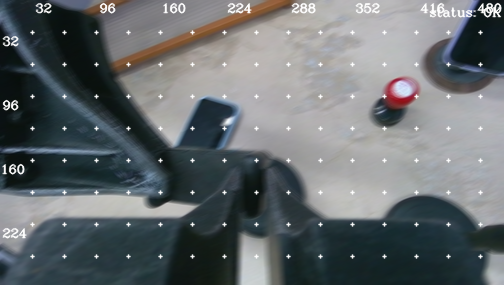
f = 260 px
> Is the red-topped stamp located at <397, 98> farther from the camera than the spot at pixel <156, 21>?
Nope.
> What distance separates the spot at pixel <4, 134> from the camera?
4.9in.
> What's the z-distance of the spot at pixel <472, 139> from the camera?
13.6in.
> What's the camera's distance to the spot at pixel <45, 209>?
17.0in.
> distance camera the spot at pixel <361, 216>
13.4in.
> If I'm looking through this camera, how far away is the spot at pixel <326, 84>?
16.2in.
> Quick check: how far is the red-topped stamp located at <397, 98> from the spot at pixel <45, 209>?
22.3in.
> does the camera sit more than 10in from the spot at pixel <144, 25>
Yep.
